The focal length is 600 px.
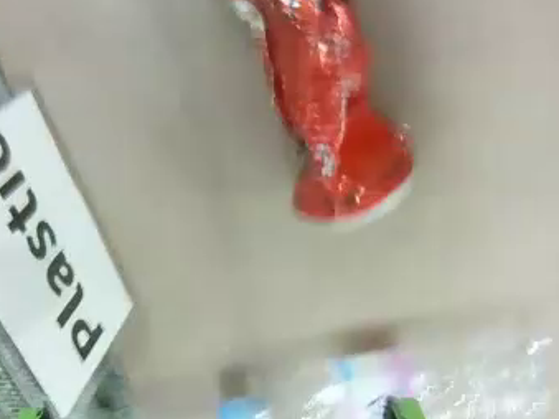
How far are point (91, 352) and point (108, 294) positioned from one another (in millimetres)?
29

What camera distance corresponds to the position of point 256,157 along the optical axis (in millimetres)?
248

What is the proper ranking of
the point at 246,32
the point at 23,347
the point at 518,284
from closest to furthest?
1. the point at 23,347
2. the point at 246,32
3. the point at 518,284

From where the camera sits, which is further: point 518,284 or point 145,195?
point 518,284

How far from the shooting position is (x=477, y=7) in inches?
9.06

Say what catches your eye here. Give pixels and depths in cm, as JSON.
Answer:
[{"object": "red can", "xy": [310, 37], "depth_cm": 18.5}]

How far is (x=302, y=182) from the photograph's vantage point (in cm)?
21.3

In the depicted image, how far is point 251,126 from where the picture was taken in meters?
0.242

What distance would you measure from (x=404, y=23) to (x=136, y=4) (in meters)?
0.105

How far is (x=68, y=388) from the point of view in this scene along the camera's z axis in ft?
0.696

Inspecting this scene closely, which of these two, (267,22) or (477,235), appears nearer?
(267,22)

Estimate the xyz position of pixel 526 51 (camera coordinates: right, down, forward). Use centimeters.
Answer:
(10.8, -6.9, 24.0)

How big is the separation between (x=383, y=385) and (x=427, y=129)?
0.379ft

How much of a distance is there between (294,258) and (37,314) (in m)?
0.118

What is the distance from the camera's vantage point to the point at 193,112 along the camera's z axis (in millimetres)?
237

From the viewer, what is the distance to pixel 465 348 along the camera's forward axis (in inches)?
11.68

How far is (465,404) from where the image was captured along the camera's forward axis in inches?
10.63

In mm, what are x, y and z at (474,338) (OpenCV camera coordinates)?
(105, 67, 304)
